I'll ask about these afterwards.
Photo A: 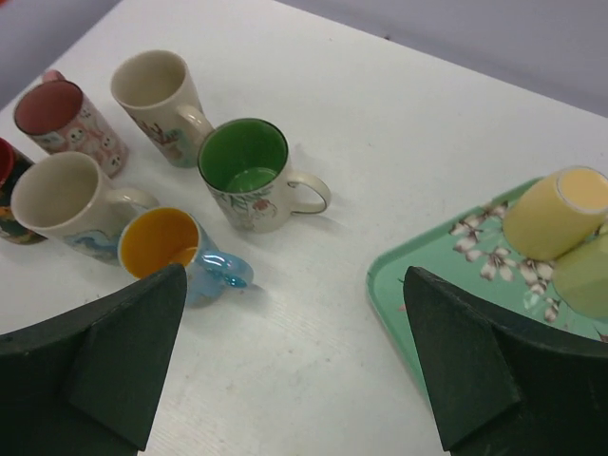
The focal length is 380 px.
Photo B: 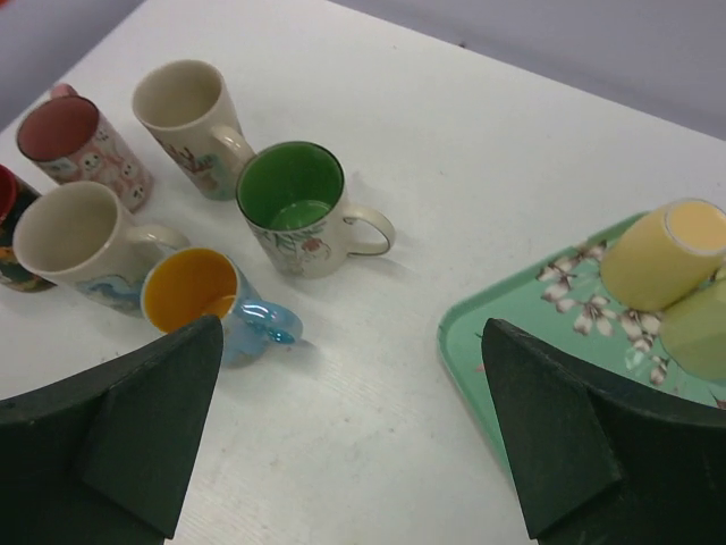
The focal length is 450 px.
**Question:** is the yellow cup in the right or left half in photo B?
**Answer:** right

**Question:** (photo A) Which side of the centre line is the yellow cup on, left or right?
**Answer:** right

